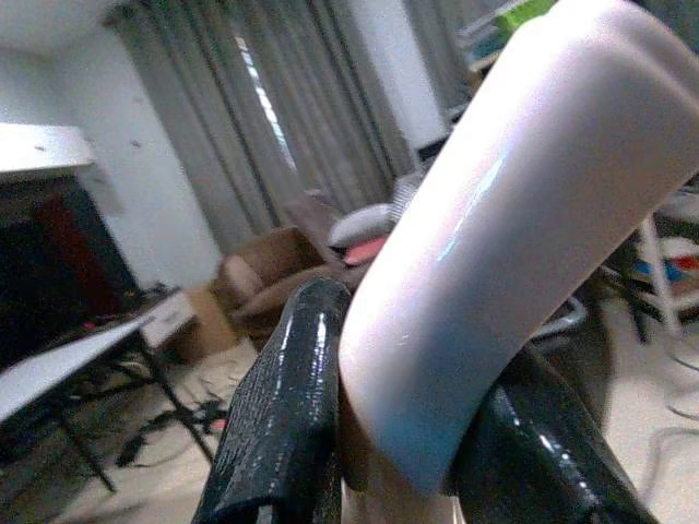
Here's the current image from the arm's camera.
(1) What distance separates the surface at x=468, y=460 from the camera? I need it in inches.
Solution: I'd estimate 2.5 inches.
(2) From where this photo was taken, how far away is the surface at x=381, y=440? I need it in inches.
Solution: Looks like 2.5 inches.
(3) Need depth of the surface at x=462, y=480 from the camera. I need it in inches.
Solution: 2.5 inches or so.
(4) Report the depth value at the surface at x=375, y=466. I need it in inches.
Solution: It's roughly 2.6 inches from the lens.
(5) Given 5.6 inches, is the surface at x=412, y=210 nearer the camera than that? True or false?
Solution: True.
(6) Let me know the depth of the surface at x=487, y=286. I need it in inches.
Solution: About 2.3 inches from the camera.
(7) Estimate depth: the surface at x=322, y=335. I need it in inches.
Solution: 2.7 inches or so.
